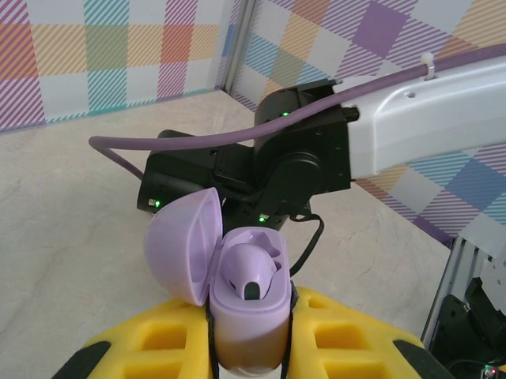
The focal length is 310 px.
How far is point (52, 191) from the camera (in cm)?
46.9
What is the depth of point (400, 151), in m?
0.209
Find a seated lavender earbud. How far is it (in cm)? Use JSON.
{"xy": [248, 268], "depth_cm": 7.3}
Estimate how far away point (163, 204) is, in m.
0.239
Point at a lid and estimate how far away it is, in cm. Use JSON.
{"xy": [183, 233], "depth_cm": 7.4}
